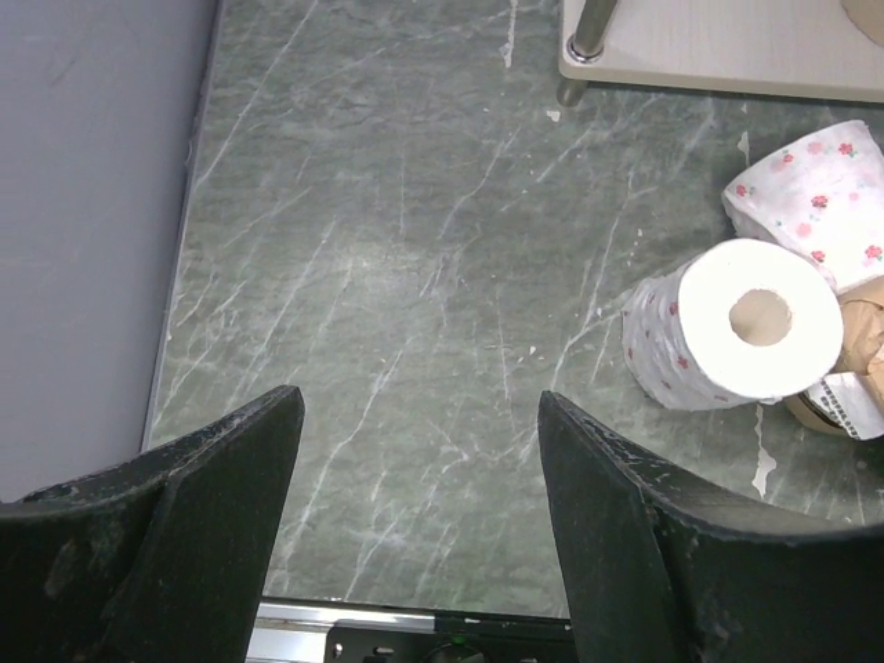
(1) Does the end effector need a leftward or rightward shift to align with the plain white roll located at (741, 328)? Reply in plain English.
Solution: Easy: right.
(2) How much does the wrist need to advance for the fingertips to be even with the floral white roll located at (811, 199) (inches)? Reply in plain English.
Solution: I'd say 9.6 in.
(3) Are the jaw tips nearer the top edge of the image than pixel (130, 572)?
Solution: Yes.
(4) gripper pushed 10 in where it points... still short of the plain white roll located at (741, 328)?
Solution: No.
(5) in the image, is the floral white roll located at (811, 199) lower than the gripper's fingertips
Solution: No.
